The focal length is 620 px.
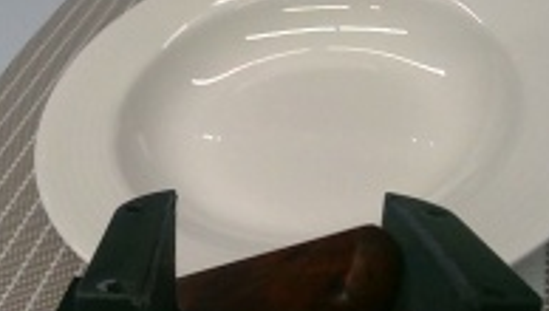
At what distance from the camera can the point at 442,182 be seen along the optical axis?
227 mm

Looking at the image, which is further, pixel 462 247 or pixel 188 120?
pixel 188 120

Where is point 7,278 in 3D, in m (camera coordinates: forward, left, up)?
(0.234, 0.107, -0.049)

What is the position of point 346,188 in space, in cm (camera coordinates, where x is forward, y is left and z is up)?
(23.9, -2.7, -1.3)

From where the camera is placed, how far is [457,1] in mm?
270

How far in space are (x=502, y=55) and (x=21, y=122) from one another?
0.225 m

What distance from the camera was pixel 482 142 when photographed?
23.3cm

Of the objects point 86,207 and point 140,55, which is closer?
point 86,207

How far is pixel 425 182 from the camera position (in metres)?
0.233

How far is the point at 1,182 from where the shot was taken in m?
0.275

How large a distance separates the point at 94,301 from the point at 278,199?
0.171 meters

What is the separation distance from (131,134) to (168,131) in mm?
21

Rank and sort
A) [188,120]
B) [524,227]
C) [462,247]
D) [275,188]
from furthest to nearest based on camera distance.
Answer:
1. [188,120]
2. [275,188]
3. [524,227]
4. [462,247]

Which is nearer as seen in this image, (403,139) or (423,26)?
(403,139)

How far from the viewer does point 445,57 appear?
0.885 feet

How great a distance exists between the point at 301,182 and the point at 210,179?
3.7 cm

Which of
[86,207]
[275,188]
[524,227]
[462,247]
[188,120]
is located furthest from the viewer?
[188,120]

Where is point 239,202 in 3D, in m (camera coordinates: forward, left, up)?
(0.241, 0.014, -0.018)

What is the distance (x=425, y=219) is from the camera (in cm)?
9.3

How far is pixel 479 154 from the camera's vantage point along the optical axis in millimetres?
227

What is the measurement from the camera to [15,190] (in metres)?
0.269

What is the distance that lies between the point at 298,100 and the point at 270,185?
1.97 inches

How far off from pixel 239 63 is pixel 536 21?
126 millimetres
